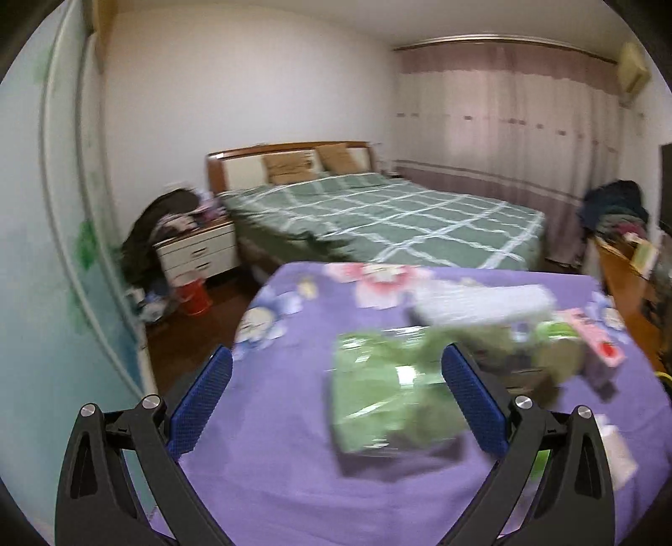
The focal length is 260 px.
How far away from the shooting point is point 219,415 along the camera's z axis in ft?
0.668

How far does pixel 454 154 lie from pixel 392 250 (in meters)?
2.493

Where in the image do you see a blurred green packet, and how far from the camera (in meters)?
(387, 398), 0.192 meters

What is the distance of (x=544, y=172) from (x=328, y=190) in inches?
90.70

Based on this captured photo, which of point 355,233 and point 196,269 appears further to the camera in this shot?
point 196,269

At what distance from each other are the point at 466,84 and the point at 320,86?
5.669ft

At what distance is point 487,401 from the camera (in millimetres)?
66

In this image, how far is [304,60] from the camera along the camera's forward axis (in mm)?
1937

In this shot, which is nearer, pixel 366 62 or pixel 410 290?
pixel 410 290

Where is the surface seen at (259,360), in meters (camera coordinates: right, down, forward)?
(-0.082, 0.092, 0.268)

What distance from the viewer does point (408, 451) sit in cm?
16.0

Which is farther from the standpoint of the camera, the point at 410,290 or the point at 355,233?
the point at 355,233

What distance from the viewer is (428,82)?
2.427 metres

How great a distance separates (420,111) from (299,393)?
3.525 m

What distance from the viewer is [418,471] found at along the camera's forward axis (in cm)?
14.9

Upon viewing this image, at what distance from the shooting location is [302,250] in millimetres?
1206

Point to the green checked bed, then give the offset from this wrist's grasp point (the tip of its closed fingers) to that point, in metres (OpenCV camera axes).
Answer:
(378,219), offset (0.245, -0.350, 1.236)

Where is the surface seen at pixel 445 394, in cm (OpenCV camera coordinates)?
(8.4, 8.8, 16.6)

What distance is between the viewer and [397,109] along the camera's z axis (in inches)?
114.58
